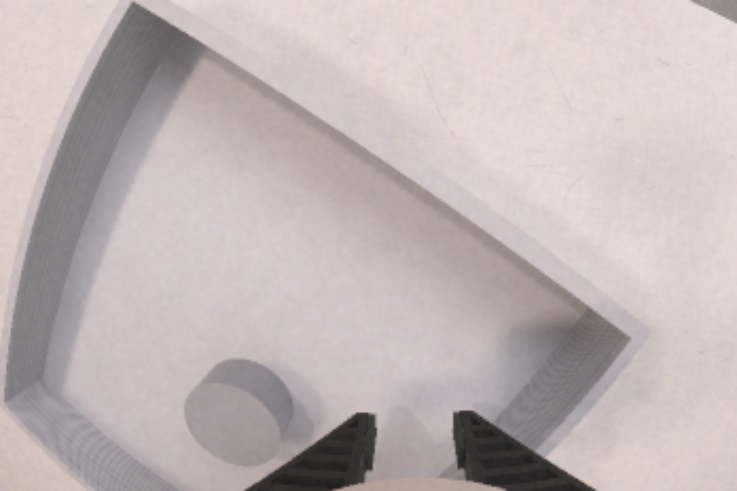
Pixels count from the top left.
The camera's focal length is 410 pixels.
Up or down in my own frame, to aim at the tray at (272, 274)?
up
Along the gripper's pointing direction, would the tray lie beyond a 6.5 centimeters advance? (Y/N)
N
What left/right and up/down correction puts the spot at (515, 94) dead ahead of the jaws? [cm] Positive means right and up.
[4.0, 12.4]
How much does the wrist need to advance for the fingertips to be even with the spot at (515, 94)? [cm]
3.3
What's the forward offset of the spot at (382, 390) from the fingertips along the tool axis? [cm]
2.9
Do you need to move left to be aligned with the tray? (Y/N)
Y
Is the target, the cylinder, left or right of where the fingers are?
left
